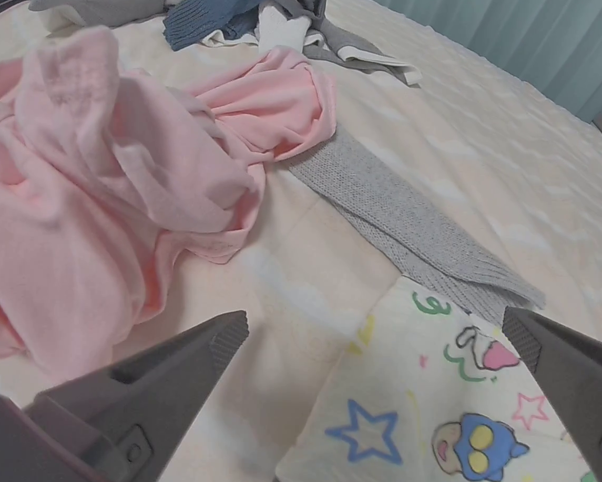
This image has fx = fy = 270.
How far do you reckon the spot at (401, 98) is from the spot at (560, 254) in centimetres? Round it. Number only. 26
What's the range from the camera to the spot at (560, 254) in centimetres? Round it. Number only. 19
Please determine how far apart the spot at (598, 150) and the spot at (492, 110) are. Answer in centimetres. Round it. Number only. 45
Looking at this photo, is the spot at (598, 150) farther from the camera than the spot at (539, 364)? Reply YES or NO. YES
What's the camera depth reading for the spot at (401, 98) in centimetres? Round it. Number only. 29
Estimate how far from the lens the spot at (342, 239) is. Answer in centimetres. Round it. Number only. 18
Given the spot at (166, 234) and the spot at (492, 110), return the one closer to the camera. spot at (166, 234)
